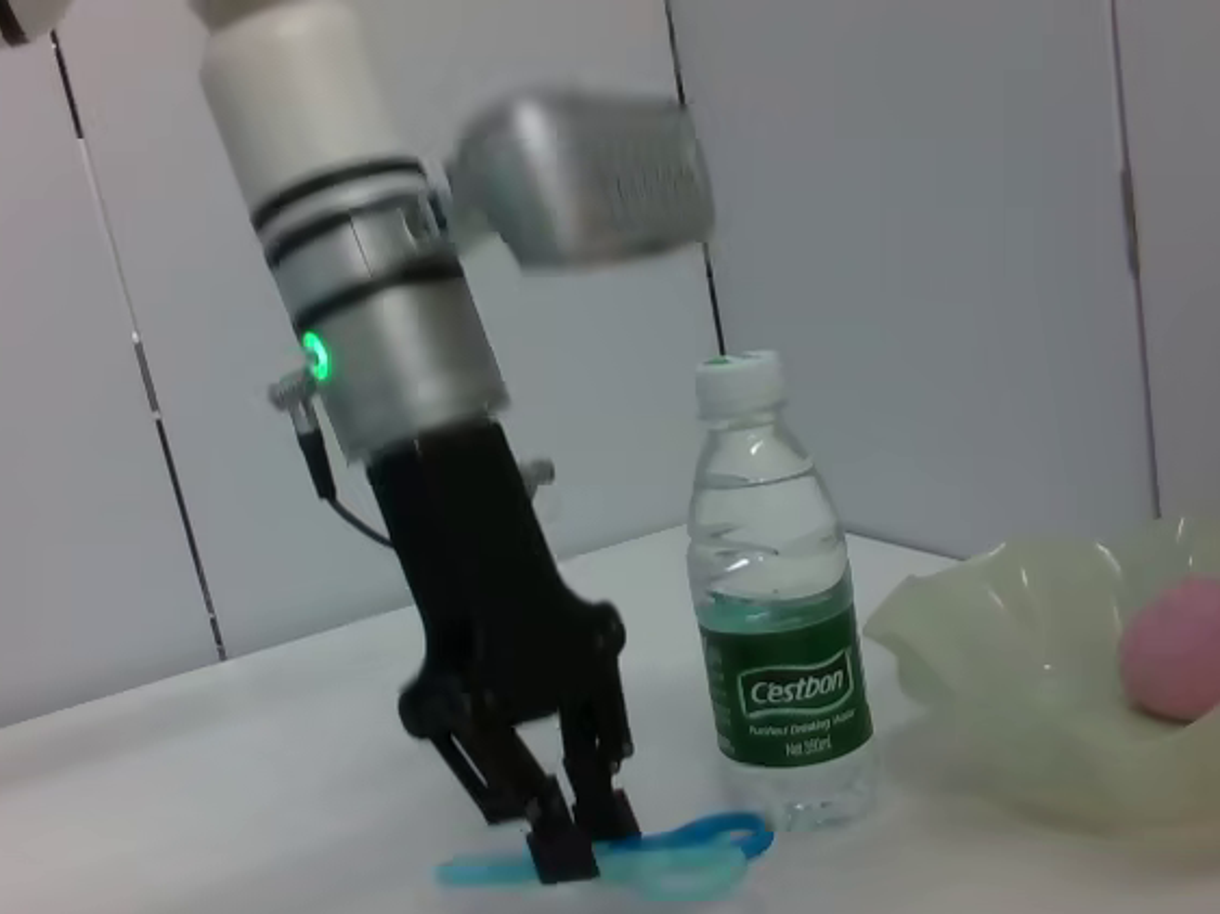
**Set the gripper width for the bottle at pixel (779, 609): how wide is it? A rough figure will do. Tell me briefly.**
I'd estimate 6 centimetres.

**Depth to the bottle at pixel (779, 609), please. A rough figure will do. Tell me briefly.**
I'd estimate 47 centimetres.

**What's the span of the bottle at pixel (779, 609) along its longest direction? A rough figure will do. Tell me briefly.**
Roughly 18 centimetres.

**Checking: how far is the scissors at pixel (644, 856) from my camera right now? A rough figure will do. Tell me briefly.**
About 39 centimetres.

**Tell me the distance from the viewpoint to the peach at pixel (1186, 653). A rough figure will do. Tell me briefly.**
Approximately 51 centimetres.

